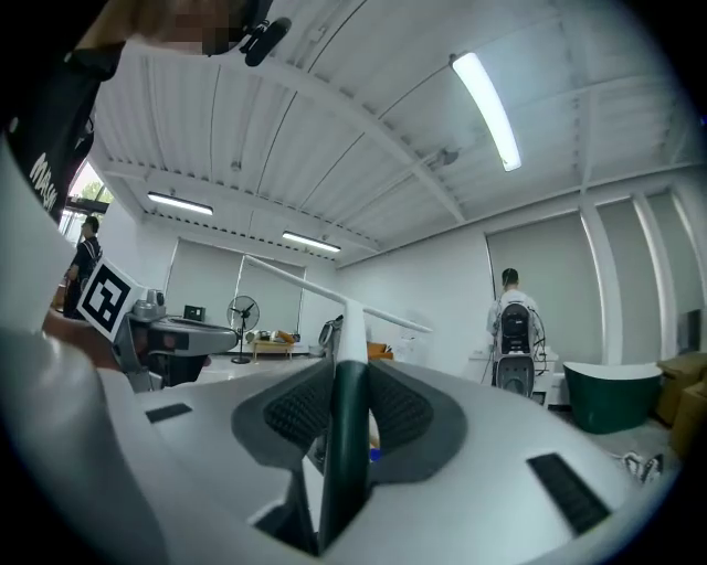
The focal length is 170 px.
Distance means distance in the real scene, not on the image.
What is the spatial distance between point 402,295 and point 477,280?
140.6 cm

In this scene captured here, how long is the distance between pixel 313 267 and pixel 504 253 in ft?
14.802

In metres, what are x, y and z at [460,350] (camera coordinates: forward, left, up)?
(2.152, -1.602, -1.085)

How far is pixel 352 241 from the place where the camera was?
10.743ft

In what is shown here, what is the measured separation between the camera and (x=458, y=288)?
93.67 inches

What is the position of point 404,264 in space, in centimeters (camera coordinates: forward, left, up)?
(330.5, -103.5, 30.1)

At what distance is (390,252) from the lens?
12.034ft

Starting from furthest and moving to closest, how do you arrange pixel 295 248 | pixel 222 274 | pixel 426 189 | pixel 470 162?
pixel 295 248 → pixel 222 274 → pixel 426 189 → pixel 470 162

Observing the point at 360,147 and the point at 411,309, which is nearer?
the point at 360,147

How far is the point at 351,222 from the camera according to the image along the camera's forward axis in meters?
2.973

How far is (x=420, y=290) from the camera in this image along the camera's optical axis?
9.584 feet

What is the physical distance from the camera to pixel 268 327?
392.0 centimetres

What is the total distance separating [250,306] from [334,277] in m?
2.668

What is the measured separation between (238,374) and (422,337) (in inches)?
127.56

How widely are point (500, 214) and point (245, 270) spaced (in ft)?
17.764

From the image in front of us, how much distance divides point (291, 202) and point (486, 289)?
3.277 meters

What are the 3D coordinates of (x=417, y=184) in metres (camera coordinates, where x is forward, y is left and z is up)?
(1.921, -0.818, 1.231)

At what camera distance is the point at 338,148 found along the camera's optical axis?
1.492 meters

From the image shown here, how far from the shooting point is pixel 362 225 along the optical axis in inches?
120.66

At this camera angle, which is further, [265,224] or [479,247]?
[265,224]

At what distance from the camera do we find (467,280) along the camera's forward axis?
2.290 meters

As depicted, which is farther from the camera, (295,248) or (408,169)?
(295,248)

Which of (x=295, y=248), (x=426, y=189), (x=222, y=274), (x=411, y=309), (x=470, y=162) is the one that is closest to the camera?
(x=470, y=162)
